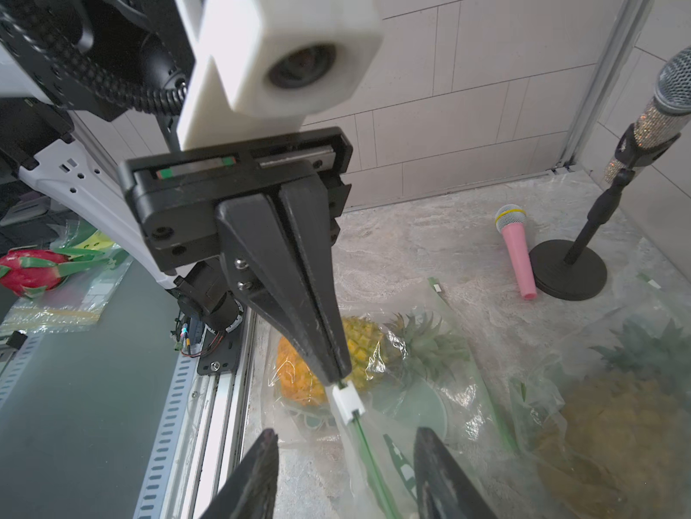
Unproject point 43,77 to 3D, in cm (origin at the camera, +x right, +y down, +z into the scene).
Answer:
(-17.6, -9.9, 17.4)

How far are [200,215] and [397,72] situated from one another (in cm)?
58.2

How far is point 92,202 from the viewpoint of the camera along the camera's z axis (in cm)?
35.4

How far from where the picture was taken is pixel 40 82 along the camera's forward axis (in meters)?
0.18

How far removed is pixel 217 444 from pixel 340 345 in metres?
0.42

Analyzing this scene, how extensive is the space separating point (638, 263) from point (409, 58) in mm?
524

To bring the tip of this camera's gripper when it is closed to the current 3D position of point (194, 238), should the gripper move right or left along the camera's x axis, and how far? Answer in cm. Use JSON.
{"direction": "left", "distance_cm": 6.8}

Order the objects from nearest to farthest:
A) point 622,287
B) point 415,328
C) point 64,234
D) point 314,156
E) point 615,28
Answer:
point 314,156, point 415,328, point 622,287, point 615,28, point 64,234

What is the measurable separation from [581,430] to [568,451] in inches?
0.99

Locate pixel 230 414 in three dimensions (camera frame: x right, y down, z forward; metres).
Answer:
(-0.184, 0.232, 0.454)

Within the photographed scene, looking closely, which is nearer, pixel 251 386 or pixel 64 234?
pixel 251 386

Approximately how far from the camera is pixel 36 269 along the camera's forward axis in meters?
0.66

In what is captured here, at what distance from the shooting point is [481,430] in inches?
15.09

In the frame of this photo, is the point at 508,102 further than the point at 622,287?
Yes

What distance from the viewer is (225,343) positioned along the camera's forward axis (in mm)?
520

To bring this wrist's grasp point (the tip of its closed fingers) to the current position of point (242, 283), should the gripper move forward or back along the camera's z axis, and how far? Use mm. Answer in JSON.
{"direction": "forward", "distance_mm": 66}

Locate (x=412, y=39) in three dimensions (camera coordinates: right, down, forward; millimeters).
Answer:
(121, -368, 545)

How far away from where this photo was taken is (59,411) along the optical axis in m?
0.50

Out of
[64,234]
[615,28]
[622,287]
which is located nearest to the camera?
[622,287]

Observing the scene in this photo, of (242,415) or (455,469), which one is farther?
(242,415)

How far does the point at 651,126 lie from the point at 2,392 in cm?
107.7

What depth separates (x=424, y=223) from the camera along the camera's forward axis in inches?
24.97

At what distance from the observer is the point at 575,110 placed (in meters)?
0.65

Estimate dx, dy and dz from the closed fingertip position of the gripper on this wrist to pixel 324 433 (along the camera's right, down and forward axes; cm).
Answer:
(-3.2, 18.1, 32.0)

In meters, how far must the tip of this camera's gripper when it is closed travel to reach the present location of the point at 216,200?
0.10

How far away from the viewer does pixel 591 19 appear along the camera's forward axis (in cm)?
53.4

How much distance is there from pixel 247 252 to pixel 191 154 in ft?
0.15
